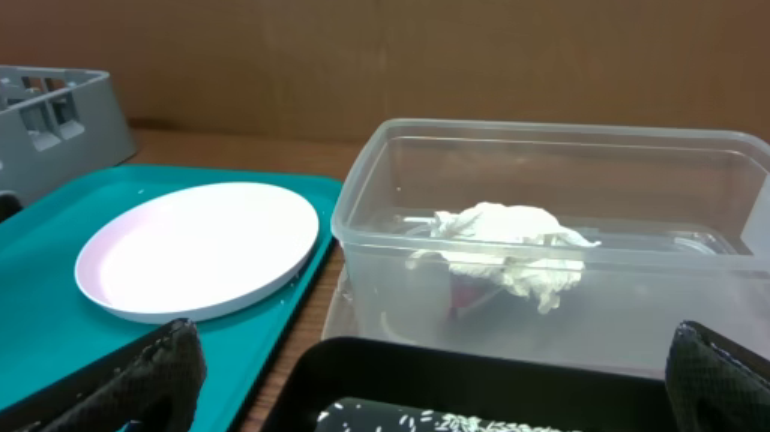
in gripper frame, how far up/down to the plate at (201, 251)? 16.6 centimetres down
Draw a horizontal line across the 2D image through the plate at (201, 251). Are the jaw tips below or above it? below
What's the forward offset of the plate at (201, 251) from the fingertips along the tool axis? 27.4 centimetres
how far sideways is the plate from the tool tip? 19.9 centimetres to the left
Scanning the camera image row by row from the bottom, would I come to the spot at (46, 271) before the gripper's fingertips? no
